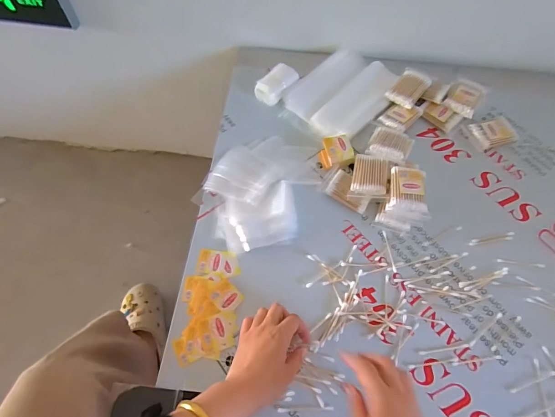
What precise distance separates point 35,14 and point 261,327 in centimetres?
78.6

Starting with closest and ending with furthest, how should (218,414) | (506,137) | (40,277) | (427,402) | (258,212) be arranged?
(218,414), (427,402), (258,212), (506,137), (40,277)

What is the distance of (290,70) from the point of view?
694 mm

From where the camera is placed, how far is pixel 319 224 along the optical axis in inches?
22.77

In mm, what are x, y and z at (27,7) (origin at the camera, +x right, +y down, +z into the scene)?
(-507, -408, 729)

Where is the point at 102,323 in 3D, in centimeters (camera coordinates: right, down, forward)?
(-33.1, 21.8, 67.9)

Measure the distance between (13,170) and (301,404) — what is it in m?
1.05

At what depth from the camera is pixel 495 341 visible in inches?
20.06

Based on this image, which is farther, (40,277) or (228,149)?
(40,277)

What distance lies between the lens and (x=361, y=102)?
2.247ft

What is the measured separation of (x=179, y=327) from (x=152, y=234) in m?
0.59

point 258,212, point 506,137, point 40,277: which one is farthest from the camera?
point 40,277

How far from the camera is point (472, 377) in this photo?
1.598ft

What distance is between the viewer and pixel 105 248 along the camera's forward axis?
1.02 meters

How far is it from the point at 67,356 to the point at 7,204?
2.694ft

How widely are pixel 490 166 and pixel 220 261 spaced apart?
49.7 cm

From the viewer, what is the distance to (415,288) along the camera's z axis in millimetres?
542

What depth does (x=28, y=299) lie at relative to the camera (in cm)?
93.2

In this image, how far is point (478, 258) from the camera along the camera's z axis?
56.1 cm

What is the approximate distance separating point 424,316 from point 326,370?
0.16 m

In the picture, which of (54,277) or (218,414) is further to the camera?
(54,277)

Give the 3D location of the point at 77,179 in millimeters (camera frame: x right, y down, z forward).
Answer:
(-602, -87, 1082)
